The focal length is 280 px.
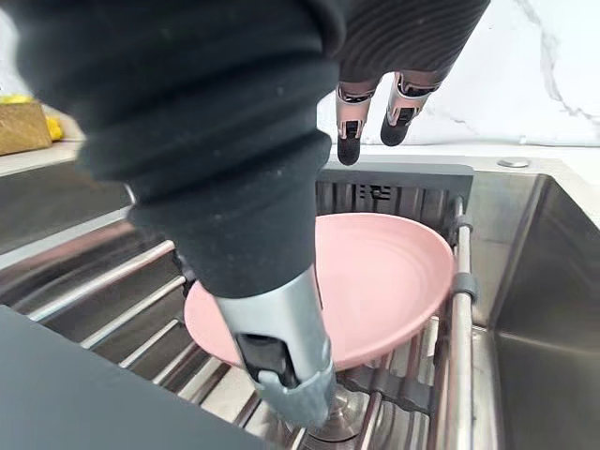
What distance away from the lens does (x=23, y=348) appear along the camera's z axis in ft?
0.338

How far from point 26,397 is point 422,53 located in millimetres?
153

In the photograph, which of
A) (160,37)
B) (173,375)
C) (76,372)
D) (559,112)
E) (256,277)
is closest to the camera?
(160,37)

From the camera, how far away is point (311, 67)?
0.049 m

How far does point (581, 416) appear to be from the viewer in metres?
0.130

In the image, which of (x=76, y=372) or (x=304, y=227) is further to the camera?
(x=76, y=372)

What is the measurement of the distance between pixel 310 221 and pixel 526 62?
43.8cm

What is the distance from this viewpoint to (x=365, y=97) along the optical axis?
0.463ft

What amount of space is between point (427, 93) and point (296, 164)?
0.109 m

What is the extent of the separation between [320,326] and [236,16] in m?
0.072

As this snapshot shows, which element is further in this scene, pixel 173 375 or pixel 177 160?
pixel 173 375

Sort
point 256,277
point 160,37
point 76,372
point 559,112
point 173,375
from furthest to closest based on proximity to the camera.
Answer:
point 559,112 → point 173,375 → point 76,372 → point 256,277 → point 160,37

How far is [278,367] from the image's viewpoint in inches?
2.93

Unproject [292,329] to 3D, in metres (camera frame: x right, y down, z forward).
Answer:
(0.000, 0.024, 0.072)

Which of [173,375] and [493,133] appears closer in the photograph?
[173,375]

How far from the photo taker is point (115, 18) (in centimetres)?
3.9

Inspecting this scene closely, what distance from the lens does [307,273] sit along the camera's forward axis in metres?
0.072

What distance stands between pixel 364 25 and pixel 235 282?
0.222 feet

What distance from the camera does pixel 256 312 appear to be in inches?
2.65

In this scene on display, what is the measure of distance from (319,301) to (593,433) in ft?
0.487

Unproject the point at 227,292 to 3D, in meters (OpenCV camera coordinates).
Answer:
(-0.015, 0.013, 0.066)

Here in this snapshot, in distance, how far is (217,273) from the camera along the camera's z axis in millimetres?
63

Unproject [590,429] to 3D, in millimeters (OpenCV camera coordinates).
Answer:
(134, 87, 124)
